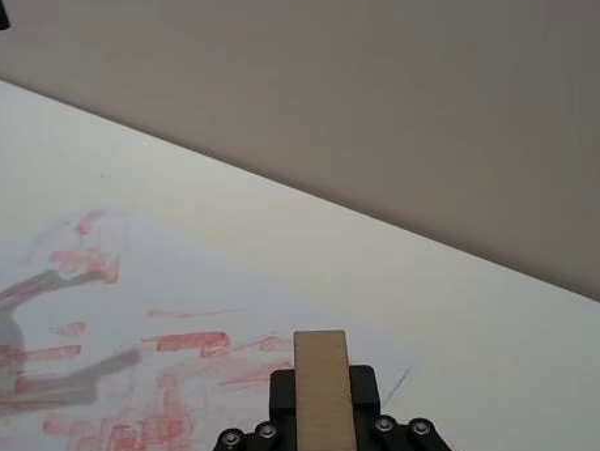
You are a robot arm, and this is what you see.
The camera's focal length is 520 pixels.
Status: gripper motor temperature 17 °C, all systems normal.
please estimate depth for the point at <320, 374>
In millimeters, please. Roughly is fine. Don't use digits. One hundred fifty-four millimetres.
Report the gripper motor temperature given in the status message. The gripper motor temperature is 17 °C.
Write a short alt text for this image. Gripper holding tan block over red-streaked paper
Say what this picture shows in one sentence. A robot gripper is holding a tan block over a white sheet of paper marked with patchy red streaks.
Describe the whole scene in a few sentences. A black gripper holds a flat, light brown wooden-looking block above a white surface. Beneath it is a sheet of white paper covered in smeared red marks, with a grey shadow falling across its left side. A plain greyish-beige area fills the upper part of the view.
Where along the depth axis is the spot at pixel <450, 128>, counting from the camera, in millimeters? Roughly is fine. Don't use digits. Three hundred eighty-four millimetres.
